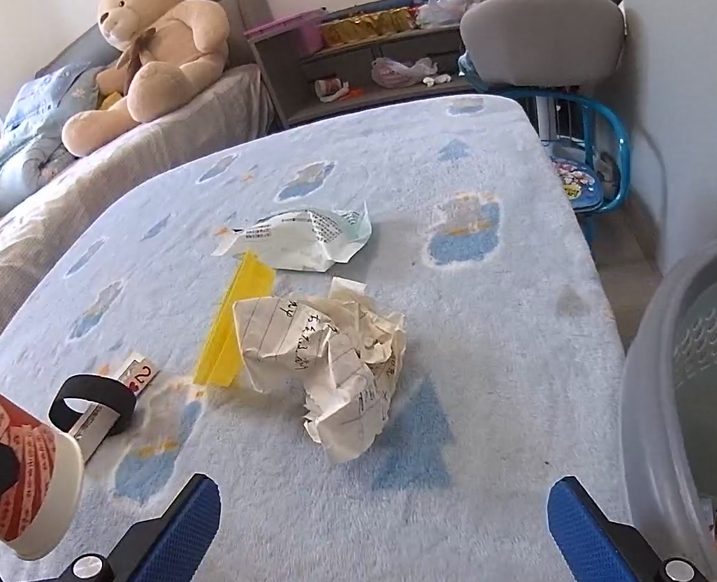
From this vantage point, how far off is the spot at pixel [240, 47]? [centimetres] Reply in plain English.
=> Measured from the camera, the spot at pixel [240, 47] is 152.6 centimetres away.
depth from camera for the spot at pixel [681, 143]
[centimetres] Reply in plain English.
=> The spot at pixel [681, 143] is at a depth of 57.6 centimetres.
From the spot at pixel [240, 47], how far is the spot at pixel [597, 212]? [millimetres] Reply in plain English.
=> A straight line from the spot at pixel [240, 47] to the spot at pixel [597, 212] would be 1499 millimetres long.
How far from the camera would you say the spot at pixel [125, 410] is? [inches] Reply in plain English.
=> The depth of the spot at pixel [125, 410] is 8.6 inches.
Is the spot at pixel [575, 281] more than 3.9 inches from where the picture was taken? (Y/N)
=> Y
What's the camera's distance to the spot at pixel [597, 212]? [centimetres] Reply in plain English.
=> Relative to the camera, the spot at pixel [597, 212] sits at a depth of 74.5 centimetres.
